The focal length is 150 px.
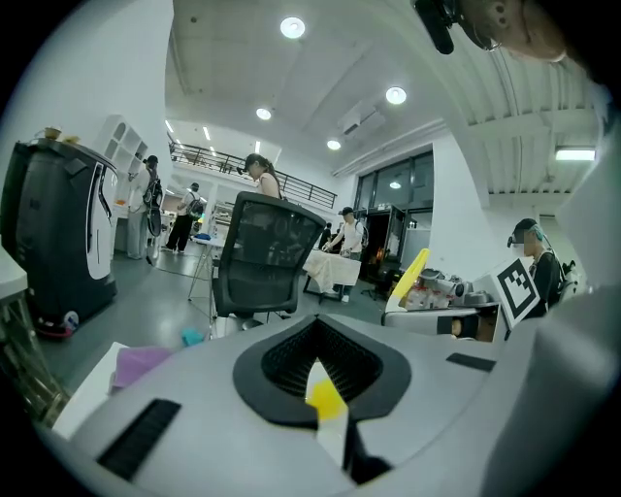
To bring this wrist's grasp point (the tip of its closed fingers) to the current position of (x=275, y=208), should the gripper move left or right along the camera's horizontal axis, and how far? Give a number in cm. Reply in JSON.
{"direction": "left", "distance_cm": 16.6}

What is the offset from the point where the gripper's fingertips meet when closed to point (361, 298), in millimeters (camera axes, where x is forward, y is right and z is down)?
(2685, 1011, 1021)

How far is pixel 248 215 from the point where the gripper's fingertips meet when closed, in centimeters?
59.0

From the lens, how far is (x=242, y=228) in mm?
618

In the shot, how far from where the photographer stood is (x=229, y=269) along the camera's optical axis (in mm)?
667

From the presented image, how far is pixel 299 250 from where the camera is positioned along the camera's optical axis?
822 millimetres

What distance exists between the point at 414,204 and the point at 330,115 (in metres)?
3.91

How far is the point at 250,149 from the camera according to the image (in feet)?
16.45

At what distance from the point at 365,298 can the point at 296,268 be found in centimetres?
251.5

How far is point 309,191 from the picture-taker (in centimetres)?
620.1

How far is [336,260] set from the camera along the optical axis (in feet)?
6.75

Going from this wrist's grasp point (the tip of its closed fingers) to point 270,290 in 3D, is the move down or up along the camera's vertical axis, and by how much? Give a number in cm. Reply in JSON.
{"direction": "down", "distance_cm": 19.9}

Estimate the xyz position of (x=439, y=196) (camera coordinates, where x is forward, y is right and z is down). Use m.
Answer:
(2.775, 3.074, -1.182)

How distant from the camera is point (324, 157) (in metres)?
6.07

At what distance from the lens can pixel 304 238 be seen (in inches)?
31.08

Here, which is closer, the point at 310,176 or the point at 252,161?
the point at 252,161

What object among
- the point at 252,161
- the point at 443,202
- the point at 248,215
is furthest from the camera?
the point at 443,202

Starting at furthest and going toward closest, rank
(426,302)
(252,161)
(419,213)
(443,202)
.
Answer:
(419,213) → (443,202) → (426,302) → (252,161)

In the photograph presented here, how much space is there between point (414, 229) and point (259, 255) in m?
4.33

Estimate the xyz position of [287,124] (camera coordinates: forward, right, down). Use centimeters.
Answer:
(468.5, -90.5, -467.0)

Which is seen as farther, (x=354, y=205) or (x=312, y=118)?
(x=354, y=205)

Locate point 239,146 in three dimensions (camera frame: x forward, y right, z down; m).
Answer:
(4.784, -2.828, -3.920)

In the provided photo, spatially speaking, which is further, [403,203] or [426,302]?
[403,203]

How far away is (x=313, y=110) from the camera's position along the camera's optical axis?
3.76 metres

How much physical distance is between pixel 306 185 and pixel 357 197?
2.28 m

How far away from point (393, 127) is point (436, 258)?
4191 millimetres

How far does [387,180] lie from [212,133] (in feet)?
22.21
